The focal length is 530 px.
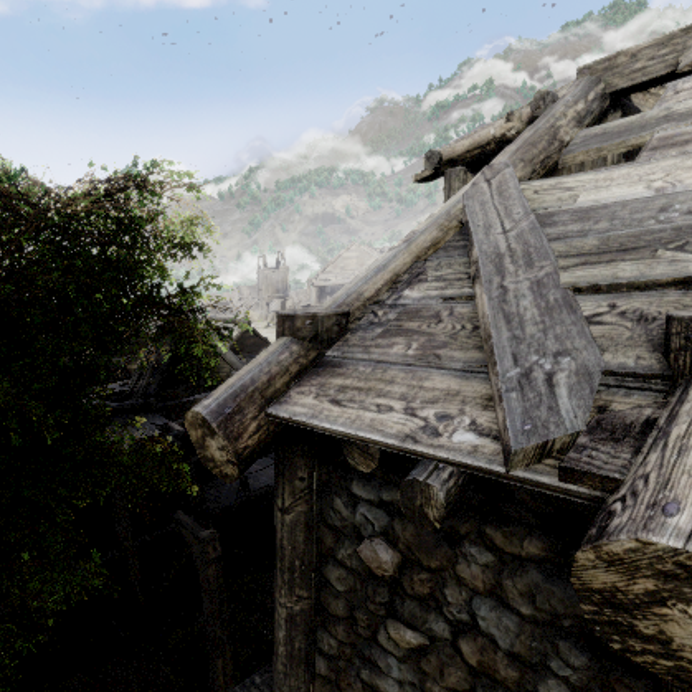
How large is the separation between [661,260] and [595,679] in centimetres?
201

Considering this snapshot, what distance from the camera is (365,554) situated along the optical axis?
3.40 metres

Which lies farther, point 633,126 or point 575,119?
point 575,119

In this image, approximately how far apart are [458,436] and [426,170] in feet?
26.2

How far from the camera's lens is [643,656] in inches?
68.2

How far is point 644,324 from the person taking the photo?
98.1 inches

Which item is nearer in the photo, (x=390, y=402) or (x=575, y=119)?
(x=390, y=402)

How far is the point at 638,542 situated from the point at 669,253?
1808mm

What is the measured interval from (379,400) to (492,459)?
0.80m

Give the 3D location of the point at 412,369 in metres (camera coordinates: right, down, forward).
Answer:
(0.36, 0.13, 3.00)

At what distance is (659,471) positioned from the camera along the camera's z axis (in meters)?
1.71

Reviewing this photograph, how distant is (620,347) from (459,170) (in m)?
6.60

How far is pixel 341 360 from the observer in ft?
11.2

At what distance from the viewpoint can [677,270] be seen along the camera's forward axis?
2.66 m

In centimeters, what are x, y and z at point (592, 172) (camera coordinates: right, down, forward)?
(191, -136, 436)

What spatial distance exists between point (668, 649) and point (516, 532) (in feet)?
3.76

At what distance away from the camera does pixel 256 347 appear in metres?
44.7

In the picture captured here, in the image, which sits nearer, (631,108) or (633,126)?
(633,126)

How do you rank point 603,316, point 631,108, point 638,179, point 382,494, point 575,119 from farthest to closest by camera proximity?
point 631,108 → point 575,119 → point 638,179 → point 382,494 → point 603,316

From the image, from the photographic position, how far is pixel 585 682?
2620mm

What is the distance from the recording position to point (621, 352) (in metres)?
2.41

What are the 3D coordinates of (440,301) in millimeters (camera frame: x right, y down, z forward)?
(606, -294, 3559)

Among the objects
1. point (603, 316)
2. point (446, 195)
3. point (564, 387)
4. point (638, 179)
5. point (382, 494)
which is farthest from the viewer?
point (446, 195)
